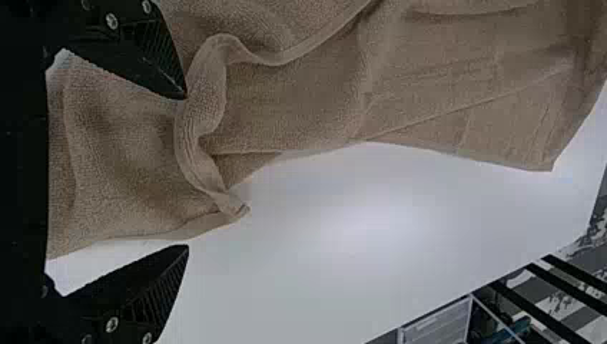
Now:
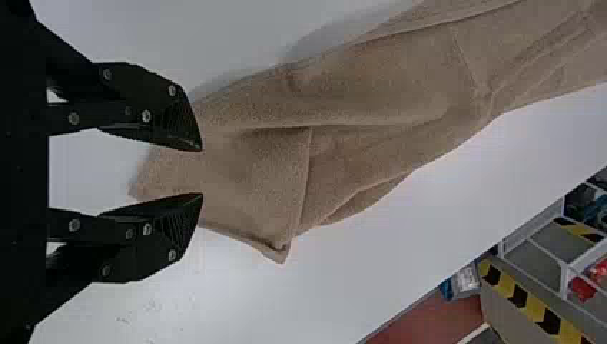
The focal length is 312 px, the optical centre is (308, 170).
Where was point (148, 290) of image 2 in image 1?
out of view
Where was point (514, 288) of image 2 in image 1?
out of view
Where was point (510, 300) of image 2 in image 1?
out of view
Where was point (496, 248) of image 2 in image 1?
out of view
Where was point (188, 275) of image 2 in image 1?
out of view
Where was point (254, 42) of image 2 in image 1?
out of view
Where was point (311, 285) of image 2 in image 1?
out of view
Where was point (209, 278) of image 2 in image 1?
out of view
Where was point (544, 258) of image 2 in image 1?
out of view
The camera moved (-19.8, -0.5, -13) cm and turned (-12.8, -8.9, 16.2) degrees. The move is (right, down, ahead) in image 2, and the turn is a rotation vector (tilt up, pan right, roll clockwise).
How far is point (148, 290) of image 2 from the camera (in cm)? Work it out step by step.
Match in image 1: out of view, so can't triangulate
Estimated depth ~ 34.2 cm
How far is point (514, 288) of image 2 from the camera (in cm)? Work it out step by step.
Match in image 1: out of view, so can't triangulate
Estimated depth ~ 194.3 cm
